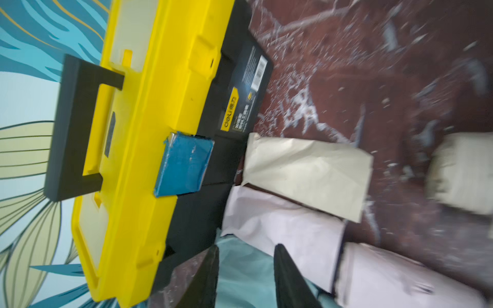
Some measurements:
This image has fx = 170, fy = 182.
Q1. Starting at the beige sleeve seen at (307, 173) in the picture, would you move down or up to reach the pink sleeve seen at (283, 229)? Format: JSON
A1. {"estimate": "down"}

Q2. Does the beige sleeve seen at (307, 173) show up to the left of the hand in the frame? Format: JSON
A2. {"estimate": false}

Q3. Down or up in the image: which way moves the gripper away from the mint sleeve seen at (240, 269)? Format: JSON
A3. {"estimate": "up"}

